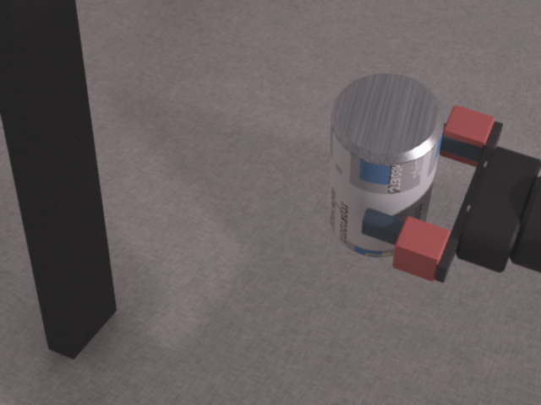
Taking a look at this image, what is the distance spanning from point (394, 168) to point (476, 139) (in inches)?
3.22

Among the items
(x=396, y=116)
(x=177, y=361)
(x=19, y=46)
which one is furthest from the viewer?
(x=177, y=361)

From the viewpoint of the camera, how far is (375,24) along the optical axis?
8.467 ft

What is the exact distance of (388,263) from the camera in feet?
6.052

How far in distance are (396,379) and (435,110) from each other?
112.4 cm

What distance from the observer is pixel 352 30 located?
2.555 m

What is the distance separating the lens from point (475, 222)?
0.566m

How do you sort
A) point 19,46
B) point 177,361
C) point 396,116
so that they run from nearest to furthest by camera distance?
point 396,116 < point 19,46 < point 177,361

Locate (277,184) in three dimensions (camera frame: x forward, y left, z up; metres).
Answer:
(2.035, -0.015, 0.038)

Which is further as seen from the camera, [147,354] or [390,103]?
[147,354]

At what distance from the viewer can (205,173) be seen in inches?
81.25

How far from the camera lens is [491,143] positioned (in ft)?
1.999

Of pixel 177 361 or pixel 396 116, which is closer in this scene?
pixel 396 116

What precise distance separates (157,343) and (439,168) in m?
0.764

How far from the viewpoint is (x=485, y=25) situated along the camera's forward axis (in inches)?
101.62

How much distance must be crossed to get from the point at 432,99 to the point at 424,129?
22mm

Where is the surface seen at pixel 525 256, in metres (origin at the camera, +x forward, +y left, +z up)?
(0.572, -0.152, -0.032)

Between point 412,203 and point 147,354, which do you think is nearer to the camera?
point 412,203

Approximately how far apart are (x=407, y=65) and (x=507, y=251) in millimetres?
1903

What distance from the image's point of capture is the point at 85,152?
148.8 cm

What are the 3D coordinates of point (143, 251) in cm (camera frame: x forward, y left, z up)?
(186.8, 24.7, -9.4)

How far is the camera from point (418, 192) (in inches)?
23.05

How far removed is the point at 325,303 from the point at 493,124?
1168mm
